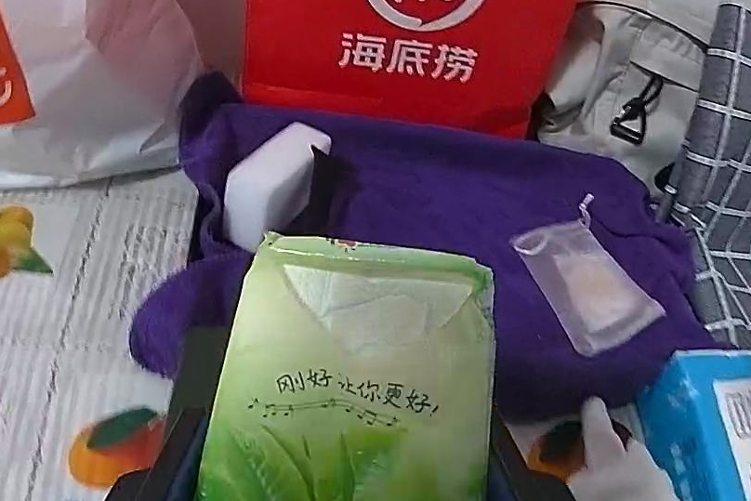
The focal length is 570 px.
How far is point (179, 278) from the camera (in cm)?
29.3
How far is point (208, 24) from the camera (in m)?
0.457
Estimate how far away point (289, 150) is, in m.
0.342
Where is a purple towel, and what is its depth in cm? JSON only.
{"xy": [418, 187], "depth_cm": 42.0}
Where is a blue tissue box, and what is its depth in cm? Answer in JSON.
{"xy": [712, 417], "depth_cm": 26.3}
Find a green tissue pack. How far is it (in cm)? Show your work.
Pixel: (346, 442)
Endpoints: (212, 407), (488, 441)
Apparent span = sqrt((488 - 212)^2 + (441 - 407)^2) = 278 px
True span ≈ 5.1 cm
Depth = focal length * true span / apparent span = 570 * 5.1 / 278 = 10.5 cm
